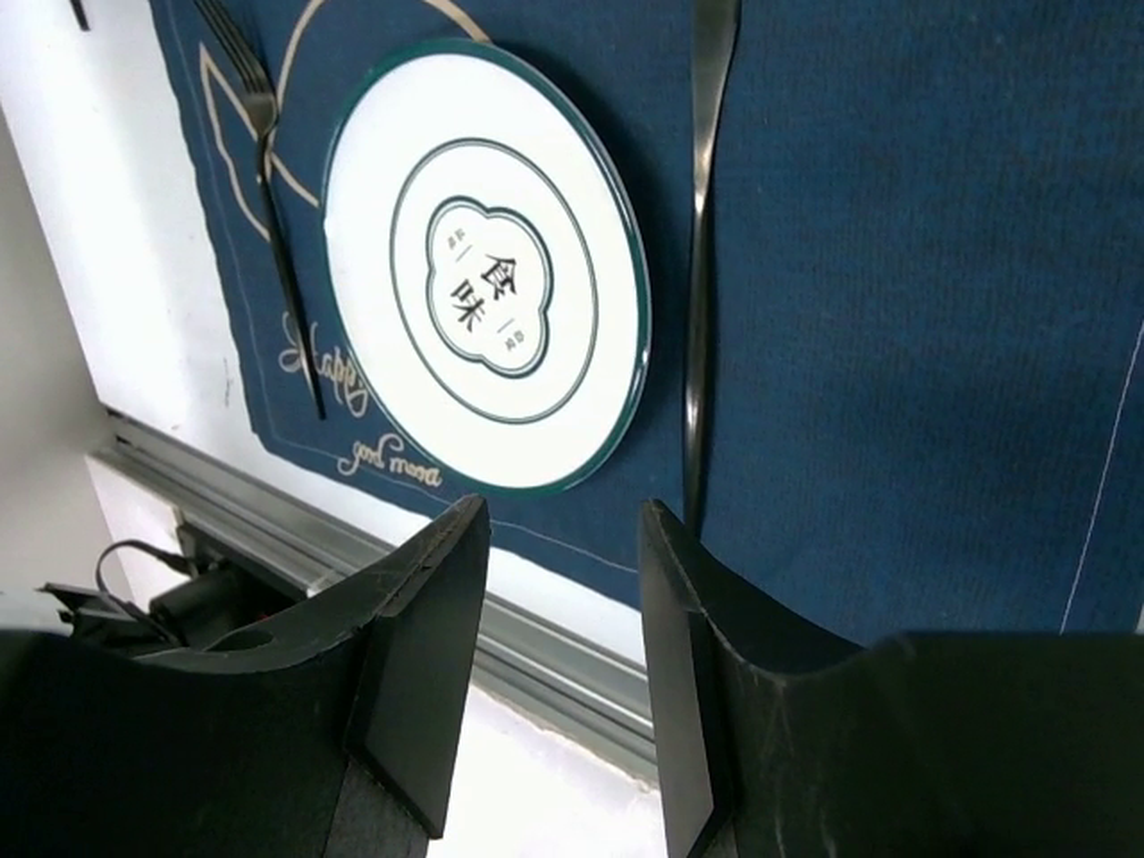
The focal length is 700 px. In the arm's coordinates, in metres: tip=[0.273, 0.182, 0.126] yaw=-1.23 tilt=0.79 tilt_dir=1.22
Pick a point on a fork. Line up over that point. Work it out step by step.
Fork: at (256, 97)
Where the gripper would land: (778, 377)
Gap right in the image: about -0.279 m
Gap up in the image: about 0.089 m
Image right, in the arm's axes = (cos(yaw), sin(yaw)) = (cos(-1.23), sin(-1.23)) = (0.334, -0.942)
Image up, in the arm's axes = (-sin(yaw), cos(yaw)) = (0.942, 0.334)
Move = gap right * image right + gap up * image up = -0.279 * (0.334, -0.942) + 0.089 * (0.942, 0.334) = (-0.009, 0.293) m
Goal = tip + move = (0.273, 0.182) + (-0.009, 0.293) = (0.264, 0.475) m
Length of the move = sqrt((-0.009)^2 + 0.293^2) = 0.293 m
Lined up already (within 0.02 m)? 0.293 >= 0.02, so no
